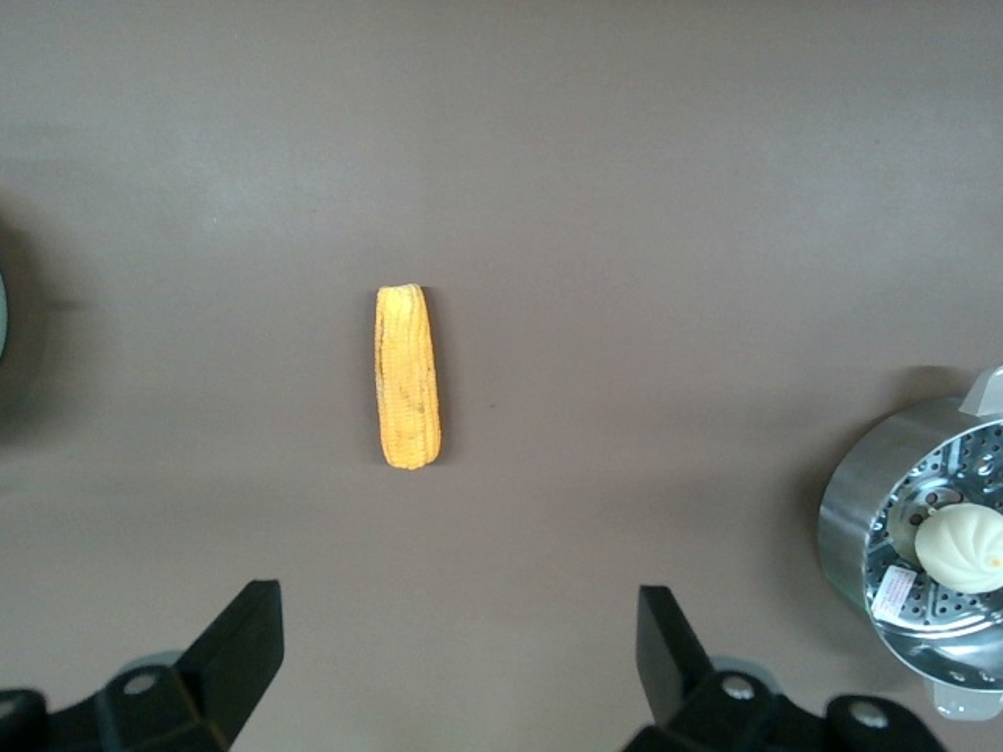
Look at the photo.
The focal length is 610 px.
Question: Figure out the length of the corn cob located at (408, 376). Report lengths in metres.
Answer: Around 0.153 metres, longest side.

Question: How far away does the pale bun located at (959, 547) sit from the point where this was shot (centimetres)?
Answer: About 52.1 centimetres.

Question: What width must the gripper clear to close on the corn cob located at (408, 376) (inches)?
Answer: Just about 2.0 inches.

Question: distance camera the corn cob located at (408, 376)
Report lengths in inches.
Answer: About 19.5 inches.

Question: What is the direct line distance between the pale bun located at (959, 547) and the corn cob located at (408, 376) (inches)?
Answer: About 19.5 inches.

